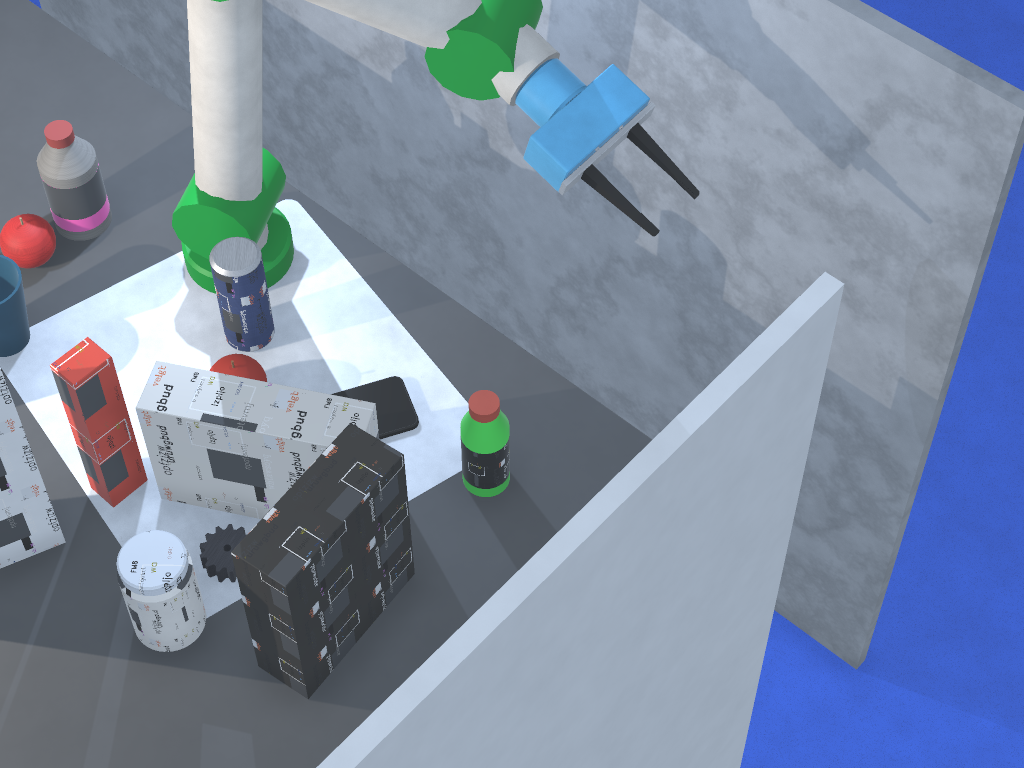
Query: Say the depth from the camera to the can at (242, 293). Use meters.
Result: ~1.94 m
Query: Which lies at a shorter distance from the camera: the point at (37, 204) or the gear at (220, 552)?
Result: the gear at (220, 552)
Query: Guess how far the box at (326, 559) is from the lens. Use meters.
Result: ~1.66 m
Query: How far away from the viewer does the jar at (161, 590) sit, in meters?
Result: ~1.72 m
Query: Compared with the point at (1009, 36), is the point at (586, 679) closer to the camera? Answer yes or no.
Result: yes
